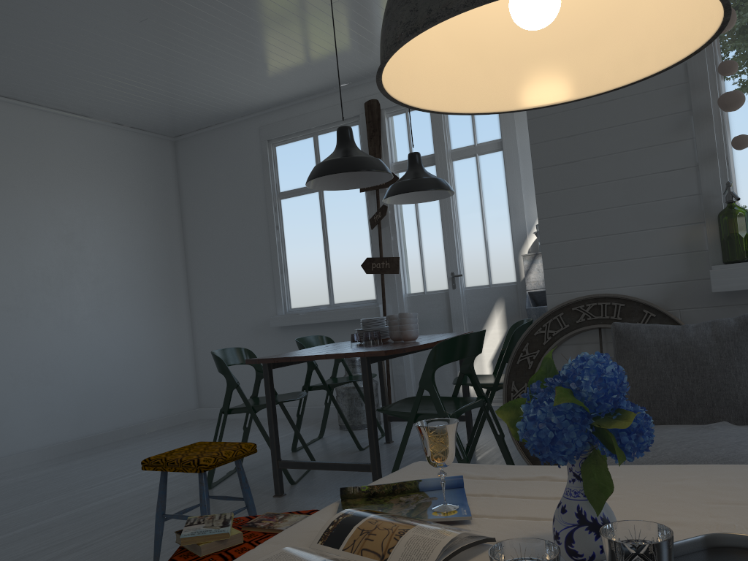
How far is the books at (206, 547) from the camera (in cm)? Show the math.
Edge pixels: (176, 542), (243, 537)
Real size ≈ 19.1 cm
Apparent size = √((243 − 176)² + (542 − 537)²) = 67 px
Focal length ≈ 650 px
Depth = focal length × real size ÷ apparent size = 650 × 19.1 ÷ 67 = 185.3 cm
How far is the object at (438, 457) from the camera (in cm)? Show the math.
Edge pixels: (436, 417), (436, 513)
Real size ≈ 21.2 cm
Apparent size = 513 − 417 = 96 px
Depth = focal length × real size ÷ apparent size = 650 × 21.2 ÷ 96 = 143.5 cm
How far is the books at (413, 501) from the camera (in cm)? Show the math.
Edge pixels: (342, 508), (466, 496)
Real size ≈ 28.4 cm
Apparent size = √((466 − 342)² + (508 − 496)²) = 125 px
Depth = focal length × real size ÷ apparent size = 650 × 28.4 ÷ 125 = 147.7 cm
